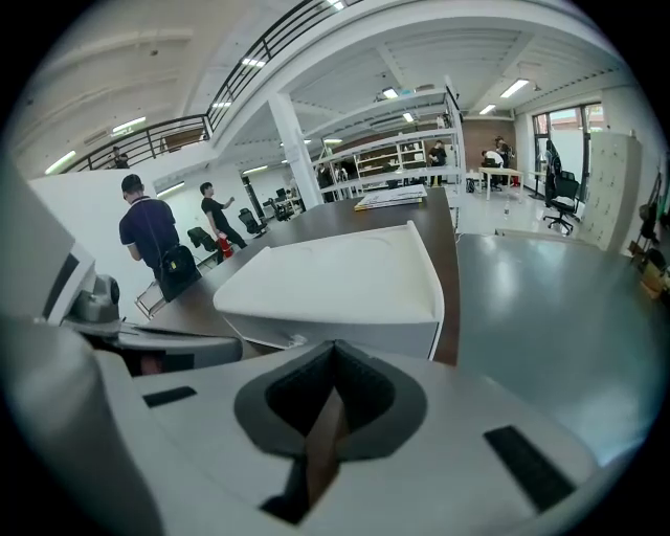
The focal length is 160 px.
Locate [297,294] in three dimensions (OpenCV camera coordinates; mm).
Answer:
(-33, 26, 134)

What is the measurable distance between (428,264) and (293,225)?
0.696 metres

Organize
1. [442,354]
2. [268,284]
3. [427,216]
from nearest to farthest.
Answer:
[442,354], [268,284], [427,216]

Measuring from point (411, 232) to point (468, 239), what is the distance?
1984 mm

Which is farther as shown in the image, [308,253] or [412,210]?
[412,210]

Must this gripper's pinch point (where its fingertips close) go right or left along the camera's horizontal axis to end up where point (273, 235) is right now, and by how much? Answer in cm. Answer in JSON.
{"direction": "left", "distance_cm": 27.3}

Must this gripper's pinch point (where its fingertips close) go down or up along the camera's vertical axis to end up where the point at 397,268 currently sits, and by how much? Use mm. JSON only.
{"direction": "up", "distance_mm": 50}

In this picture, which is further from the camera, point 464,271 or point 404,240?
point 464,271

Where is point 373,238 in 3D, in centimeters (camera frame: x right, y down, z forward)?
(4.4, -3.1, 17.5)

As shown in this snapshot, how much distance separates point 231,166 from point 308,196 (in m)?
3.897

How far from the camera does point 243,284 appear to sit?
0.589 feet

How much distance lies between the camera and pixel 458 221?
68.80 inches

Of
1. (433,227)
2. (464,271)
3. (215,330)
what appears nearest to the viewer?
(215,330)

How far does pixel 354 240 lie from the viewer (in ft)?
0.604

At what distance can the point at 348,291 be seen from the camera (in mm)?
120

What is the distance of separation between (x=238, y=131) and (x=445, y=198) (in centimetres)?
365.6

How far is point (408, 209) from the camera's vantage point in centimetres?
46.4

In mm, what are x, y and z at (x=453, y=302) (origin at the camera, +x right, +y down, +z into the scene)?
(144, 45, 162)

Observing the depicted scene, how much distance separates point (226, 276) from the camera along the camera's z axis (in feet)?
1.446

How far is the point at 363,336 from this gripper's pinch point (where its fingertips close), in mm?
28

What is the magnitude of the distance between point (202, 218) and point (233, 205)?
1048mm

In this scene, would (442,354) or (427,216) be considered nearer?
(442,354)

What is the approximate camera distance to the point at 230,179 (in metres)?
4.071

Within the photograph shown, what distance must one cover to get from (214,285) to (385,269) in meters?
0.507

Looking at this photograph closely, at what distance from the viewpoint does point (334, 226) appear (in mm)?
522

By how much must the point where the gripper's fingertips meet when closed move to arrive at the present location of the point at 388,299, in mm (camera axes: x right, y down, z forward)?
(43, -30, -6)

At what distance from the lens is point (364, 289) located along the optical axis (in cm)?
11.6
